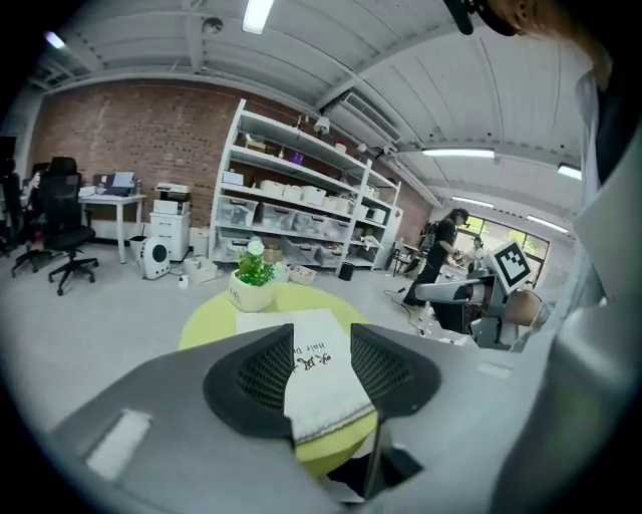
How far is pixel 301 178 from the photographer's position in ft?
7.52

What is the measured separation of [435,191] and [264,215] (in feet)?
17.02

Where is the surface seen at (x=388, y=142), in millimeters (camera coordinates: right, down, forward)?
(1226, -2050, 2353)

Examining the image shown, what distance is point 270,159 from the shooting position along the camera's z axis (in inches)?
59.44

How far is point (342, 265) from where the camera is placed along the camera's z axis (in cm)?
241.1

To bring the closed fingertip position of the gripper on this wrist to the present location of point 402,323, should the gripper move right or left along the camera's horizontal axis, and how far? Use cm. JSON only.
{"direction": "right", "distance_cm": 97.2}

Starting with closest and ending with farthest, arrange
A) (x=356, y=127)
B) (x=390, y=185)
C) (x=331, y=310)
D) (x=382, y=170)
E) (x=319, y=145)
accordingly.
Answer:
(x=331, y=310) → (x=319, y=145) → (x=356, y=127) → (x=390, y=185) → (x=382, y=170)

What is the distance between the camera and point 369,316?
163.7 centimetres

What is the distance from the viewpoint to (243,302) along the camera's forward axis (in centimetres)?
34.5

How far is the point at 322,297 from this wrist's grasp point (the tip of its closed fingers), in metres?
0.43

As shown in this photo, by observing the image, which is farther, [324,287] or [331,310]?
[324,287]

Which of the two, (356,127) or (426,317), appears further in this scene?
(356,127)

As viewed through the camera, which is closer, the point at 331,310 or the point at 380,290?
the point at 331,310

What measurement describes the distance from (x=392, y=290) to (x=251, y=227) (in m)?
2.44

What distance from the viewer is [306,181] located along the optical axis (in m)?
2.37

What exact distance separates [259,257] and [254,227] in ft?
4.81

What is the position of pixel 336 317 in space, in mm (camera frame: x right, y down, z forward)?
(40, 203, 438)

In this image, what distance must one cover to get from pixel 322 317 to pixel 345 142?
3043 mm

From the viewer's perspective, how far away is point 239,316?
1.054 ft

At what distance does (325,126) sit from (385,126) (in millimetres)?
1195

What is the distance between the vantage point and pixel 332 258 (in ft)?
7.43

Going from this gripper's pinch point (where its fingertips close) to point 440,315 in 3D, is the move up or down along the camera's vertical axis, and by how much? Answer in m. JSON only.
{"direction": "down", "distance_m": 0.060}

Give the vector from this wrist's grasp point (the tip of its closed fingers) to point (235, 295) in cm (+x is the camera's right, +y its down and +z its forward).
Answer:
(-23.4, 6.1, 23.9)

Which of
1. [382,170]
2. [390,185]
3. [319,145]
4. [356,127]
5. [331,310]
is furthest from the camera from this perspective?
[382,170]

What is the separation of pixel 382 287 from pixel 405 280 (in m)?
1.10

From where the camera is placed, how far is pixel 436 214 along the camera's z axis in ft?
15.16

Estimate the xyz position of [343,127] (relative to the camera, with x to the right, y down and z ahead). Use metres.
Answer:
(0.362, -2.204, 2.259)
